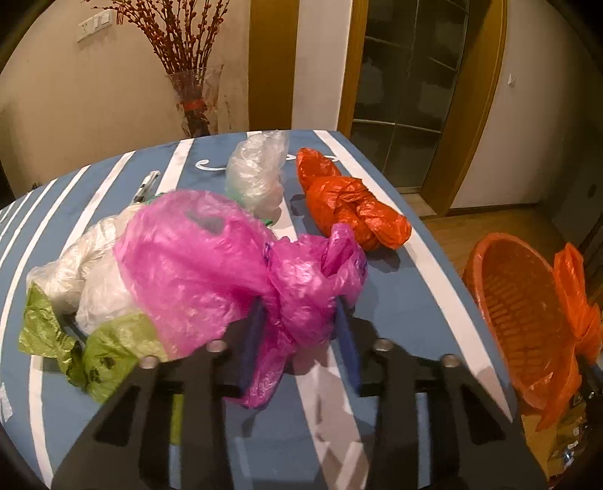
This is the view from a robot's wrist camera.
Input: Please report how much more distance separates the camera from the surface at (245, 69) than from the surface at (286, 179).
Output: 329 mm
Input: Which one's nearer, the surface at (301, 52) or the surface at (441, 216)?
Output: the surface at (301, 52)
Input: Of the two, the surface at (187, 159) and the surface at (267, 189), which is closest to the camera?
Output: the surface at (267, 189)
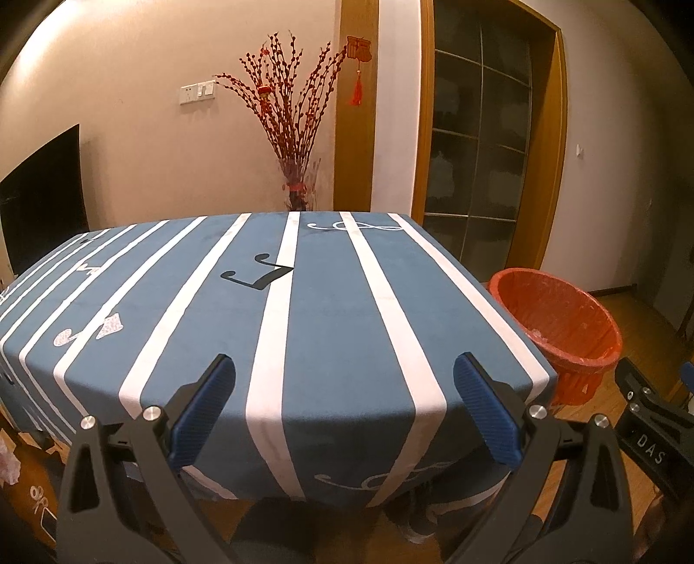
Input: Which one's nearer, the surface at (447, 322) or the surface at (168, 174)?
Output: the surface at (447, 322)
Input: Of the two, the surface at (336, 206) and the surface at (197, 300), which is closest to the camera?
Output: the surface at (197, 300)
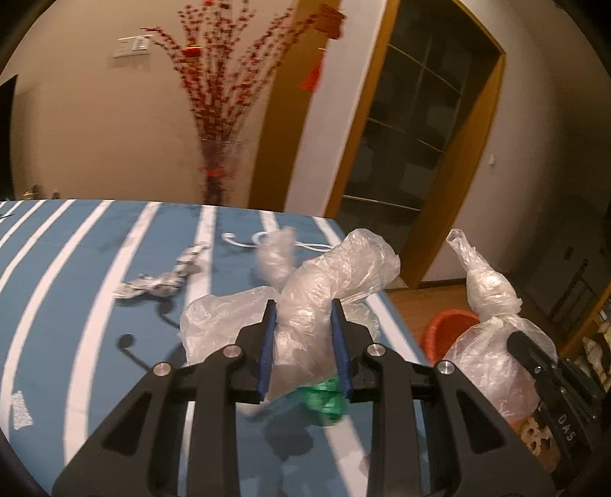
Input: Which one's nearer, the surface at (249, 306) or the surface at (429, 294)?
Output: the surface at (249, 306)
Input: Of the two, the surface at (317, 379) and the surface at (204, 74), which is closest to the camera?
Output: the surface at (317, 379)
